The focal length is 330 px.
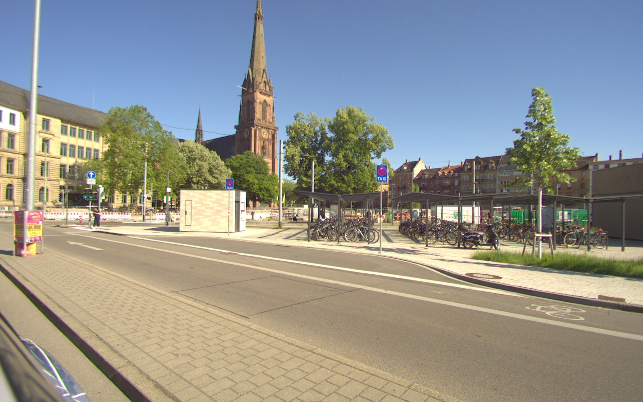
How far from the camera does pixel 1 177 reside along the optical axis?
58894 mm

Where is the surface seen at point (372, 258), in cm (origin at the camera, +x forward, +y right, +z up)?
(1109, 185, -189)

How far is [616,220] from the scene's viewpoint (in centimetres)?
2183

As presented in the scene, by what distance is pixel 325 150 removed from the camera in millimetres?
66163

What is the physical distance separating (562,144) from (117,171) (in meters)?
68.1

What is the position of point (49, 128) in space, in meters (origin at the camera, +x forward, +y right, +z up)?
(65.99, -52.77, 13.69)

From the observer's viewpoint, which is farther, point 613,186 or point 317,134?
point 317,134

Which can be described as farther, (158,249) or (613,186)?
(613,186)

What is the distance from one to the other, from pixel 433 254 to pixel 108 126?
228 ft

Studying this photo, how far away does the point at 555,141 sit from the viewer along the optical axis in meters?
10.8

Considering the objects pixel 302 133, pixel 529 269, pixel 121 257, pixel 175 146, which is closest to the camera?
pixel 529 269

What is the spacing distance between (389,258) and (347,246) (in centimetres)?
462

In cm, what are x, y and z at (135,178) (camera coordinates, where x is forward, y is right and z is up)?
(5999, -3248, 379)

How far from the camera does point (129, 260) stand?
984 cm

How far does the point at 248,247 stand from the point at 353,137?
44890 mm

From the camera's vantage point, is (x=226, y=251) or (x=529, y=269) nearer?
(x=529, y=269)

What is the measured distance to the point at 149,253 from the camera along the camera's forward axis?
1193cm

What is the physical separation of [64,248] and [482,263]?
14853mm

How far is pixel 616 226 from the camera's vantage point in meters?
21.7

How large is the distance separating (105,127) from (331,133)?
41777 mm

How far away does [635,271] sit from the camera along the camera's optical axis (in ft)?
29.2

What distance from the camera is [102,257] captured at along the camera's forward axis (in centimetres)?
1061

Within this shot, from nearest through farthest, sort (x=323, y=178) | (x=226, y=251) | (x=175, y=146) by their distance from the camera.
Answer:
(x=226, y=251) < (x=323, y=178) < (x=175, y=146)
